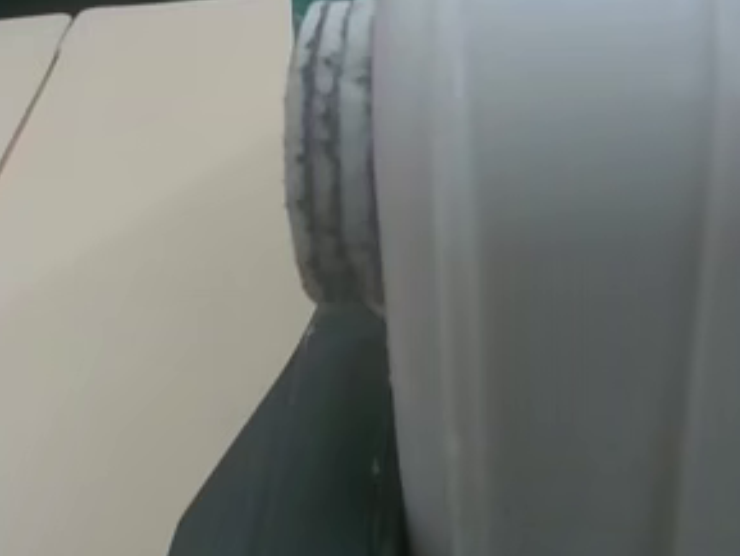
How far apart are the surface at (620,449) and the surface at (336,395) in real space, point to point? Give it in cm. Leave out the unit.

2.1

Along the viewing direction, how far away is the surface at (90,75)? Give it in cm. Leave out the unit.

49.2

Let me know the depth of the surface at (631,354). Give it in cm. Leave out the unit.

5.5

